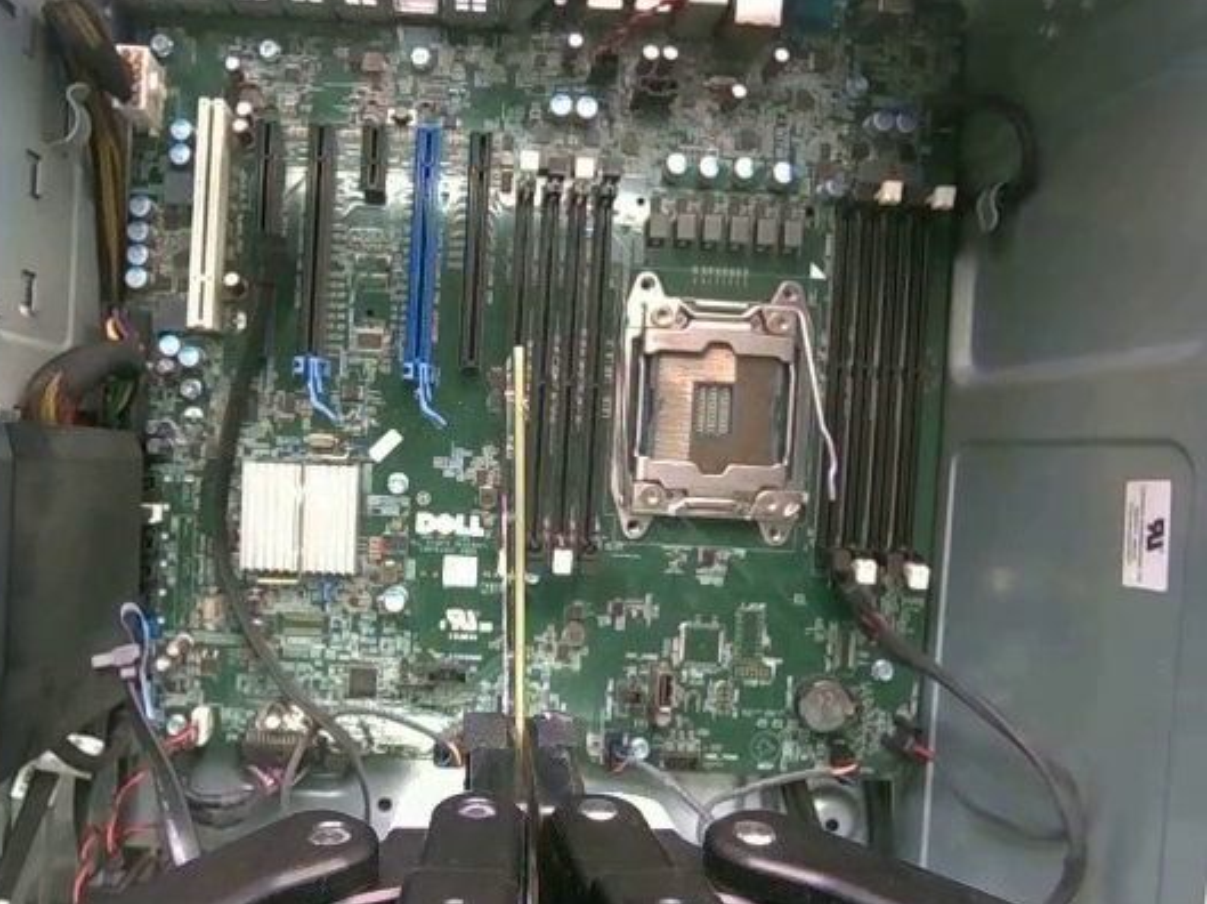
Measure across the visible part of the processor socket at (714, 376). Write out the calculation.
Actual span ≈ 8.3 cm
Opposite edges: (708, 516), (718, 302)
Apparent span = √((718 − 708)² + (516 − 302)²) = 214 px
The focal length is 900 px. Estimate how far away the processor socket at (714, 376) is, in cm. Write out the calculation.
Depth = focal length × actual span ÷ apparent span = 900 × 8.3 ÷ 214 = 34.9 cm
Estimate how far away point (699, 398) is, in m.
0.35
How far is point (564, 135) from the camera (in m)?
0.35
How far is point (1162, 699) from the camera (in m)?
0.24
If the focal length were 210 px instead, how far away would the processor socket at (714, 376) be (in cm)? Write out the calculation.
Depth = focal length × actual span ÷ apparent span = 210 × 8.3 ÷ 214 = 8.1 cm
